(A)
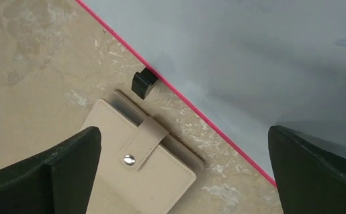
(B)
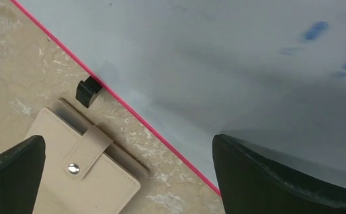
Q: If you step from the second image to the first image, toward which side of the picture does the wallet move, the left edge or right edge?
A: right edge
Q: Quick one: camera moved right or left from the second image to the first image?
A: left
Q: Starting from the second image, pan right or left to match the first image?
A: left
